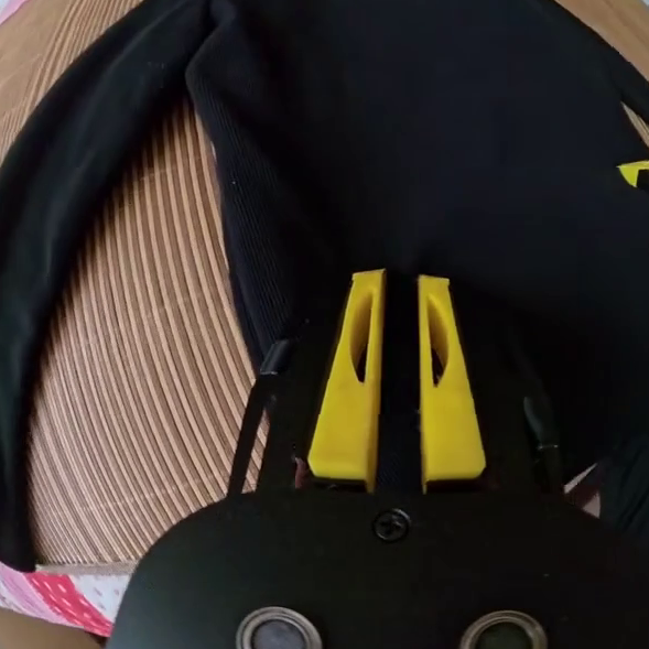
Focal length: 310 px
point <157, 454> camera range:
6.8 inches.
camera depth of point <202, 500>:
6.7 inches.
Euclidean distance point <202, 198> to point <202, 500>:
7.0 inches.
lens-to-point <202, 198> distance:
7.2 inches.
